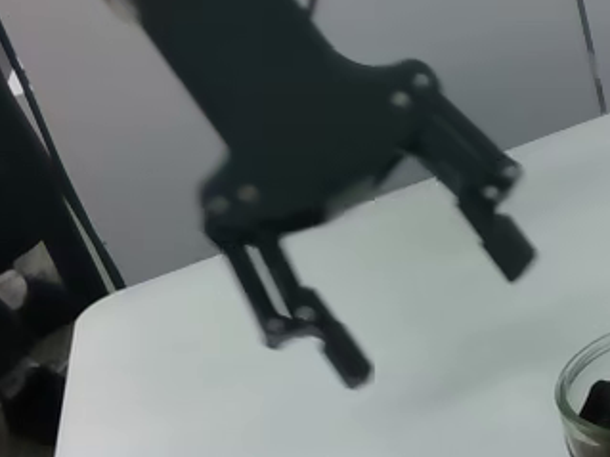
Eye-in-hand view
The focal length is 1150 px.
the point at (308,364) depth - 603 mm
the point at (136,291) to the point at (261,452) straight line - 244 mm
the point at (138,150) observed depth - 916 mm
